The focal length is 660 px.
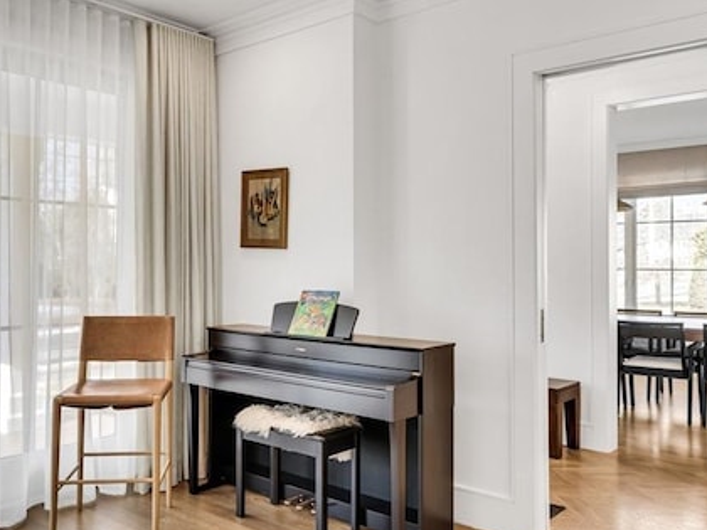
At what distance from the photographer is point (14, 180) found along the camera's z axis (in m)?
3.28

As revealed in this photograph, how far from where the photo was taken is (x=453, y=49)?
3436 mm

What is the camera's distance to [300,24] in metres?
3.78

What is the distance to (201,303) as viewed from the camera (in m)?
4.07

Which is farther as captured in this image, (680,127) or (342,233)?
(680,127)

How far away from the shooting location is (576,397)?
4689 millimetres

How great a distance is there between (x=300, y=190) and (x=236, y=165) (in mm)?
575

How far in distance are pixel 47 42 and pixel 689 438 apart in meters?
5.09

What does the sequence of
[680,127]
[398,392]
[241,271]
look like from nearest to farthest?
1. [398,392]
2. [241,271]
3. [680,127]

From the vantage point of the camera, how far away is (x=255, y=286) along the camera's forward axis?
404cm

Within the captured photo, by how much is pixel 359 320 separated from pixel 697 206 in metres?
5.76

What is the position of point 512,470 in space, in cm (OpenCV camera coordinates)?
(76, 99, 322)

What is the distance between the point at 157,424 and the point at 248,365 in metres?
0.56

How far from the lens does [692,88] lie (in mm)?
4267

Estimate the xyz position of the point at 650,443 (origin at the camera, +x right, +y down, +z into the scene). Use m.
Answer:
(2.17, 1.31, 4.95)

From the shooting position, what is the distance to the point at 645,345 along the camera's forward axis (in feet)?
21.3

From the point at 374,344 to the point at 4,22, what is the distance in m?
2.43

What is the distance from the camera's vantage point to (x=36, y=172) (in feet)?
11.0

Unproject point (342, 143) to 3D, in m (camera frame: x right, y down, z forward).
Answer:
(-0.06, -0.66, 3.59)

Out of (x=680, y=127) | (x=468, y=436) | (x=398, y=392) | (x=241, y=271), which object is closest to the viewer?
(x=398, y=392)

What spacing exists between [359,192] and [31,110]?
5.75 feet

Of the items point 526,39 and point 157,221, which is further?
point 157,221
